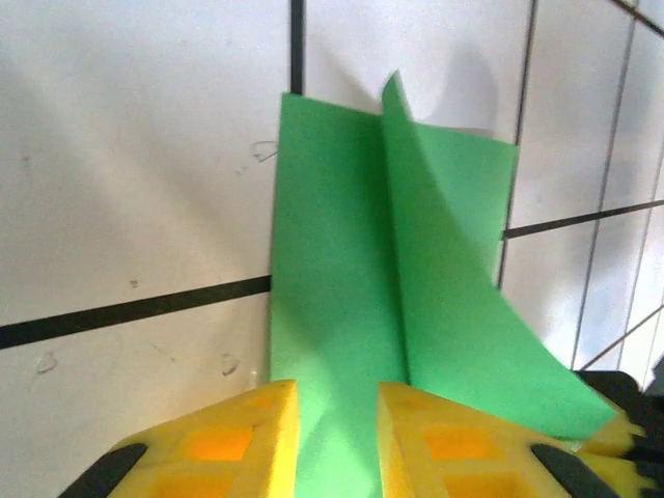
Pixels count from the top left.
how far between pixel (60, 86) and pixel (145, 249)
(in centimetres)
I'd say 3.0 cm.
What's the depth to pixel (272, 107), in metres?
I'd say 0.087 m.
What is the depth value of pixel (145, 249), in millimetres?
That's 77 mm.
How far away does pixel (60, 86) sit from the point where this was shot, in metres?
Roughly 0.064 m.
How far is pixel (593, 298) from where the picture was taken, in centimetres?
About 24.7 cm from the camera.
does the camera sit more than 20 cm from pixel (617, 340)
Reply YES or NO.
YES
